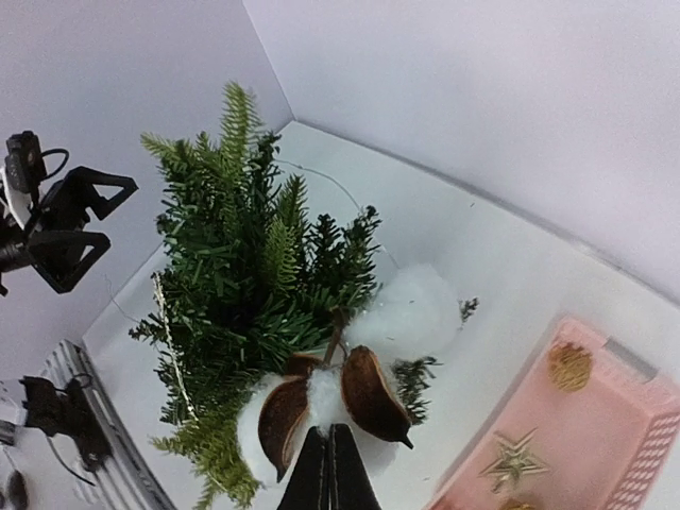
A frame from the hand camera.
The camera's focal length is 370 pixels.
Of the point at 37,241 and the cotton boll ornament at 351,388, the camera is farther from the point at 37,241.
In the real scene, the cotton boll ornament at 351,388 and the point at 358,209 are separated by 541 mm, point to point.
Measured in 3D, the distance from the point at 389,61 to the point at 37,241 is 519 mm.
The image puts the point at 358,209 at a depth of 633 mm.
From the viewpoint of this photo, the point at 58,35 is 384 mm away.
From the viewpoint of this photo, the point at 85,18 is 401 mm away.
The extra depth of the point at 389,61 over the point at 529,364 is 87 mm.
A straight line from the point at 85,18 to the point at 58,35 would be 51 mm long.
